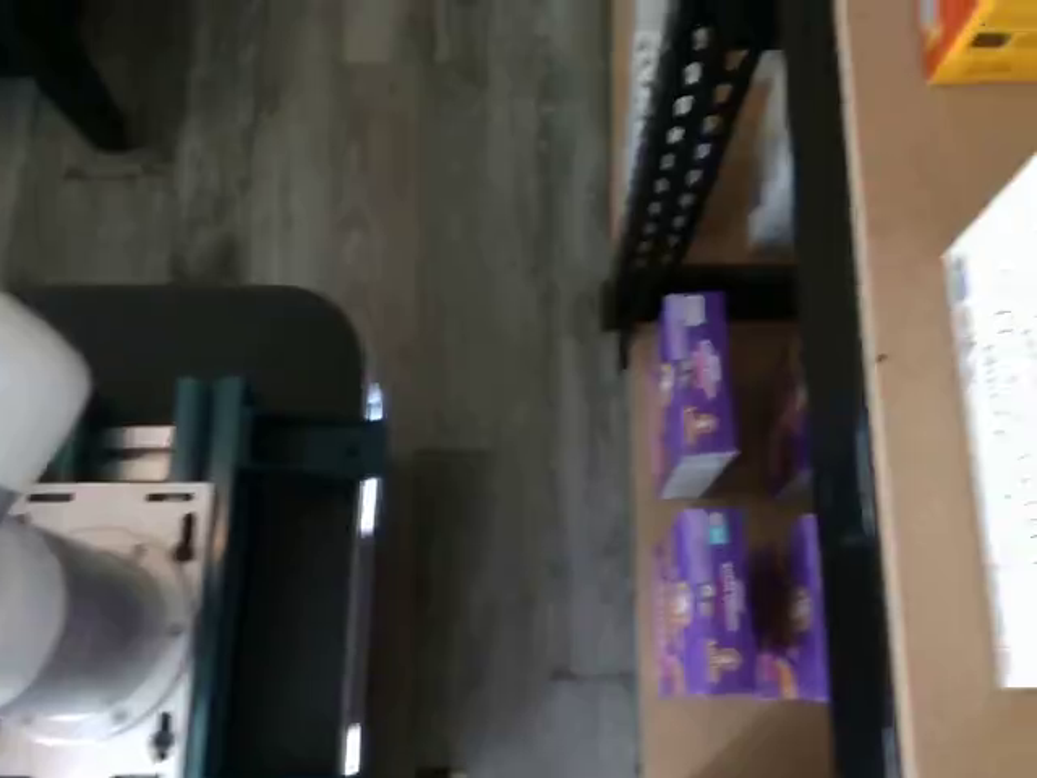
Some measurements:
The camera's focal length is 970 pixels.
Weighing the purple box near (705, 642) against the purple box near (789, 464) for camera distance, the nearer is the purple box near (705, 642).
